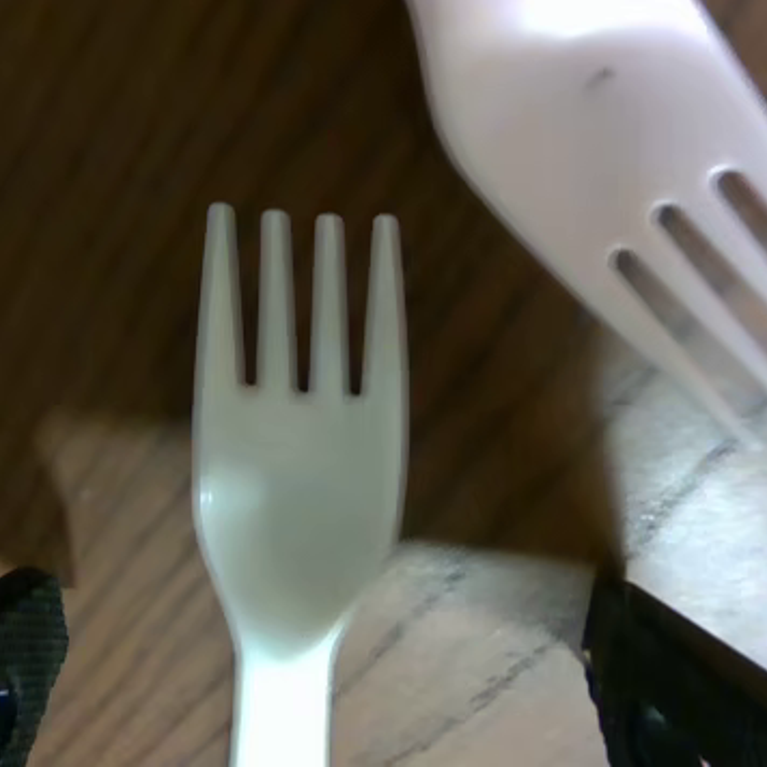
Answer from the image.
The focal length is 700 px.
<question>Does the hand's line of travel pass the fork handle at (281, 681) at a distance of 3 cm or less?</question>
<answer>yes</answer>
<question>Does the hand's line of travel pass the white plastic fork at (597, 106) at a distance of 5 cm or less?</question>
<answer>no</answer>
